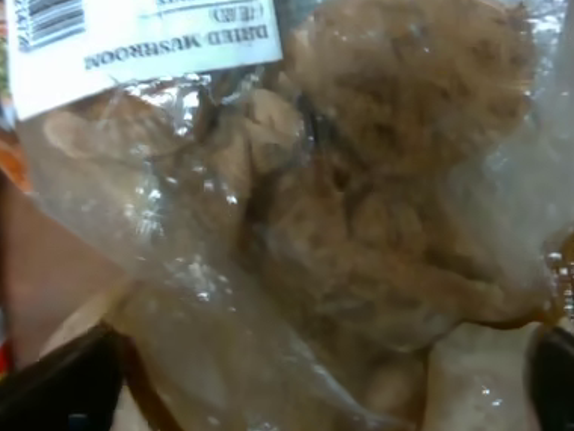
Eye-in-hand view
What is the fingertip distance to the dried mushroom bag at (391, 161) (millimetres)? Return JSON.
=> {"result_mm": 39}
